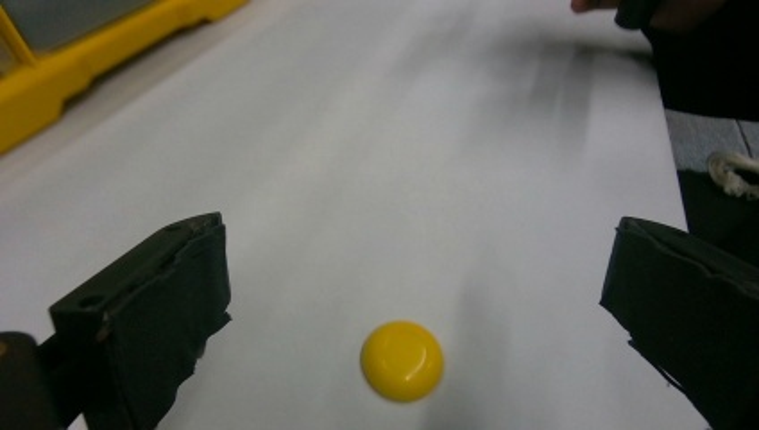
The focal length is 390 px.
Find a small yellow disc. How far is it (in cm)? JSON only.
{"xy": [401, 353], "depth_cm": 13.8}
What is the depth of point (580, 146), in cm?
23.2
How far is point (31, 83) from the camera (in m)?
0.197
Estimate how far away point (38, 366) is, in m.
0.051
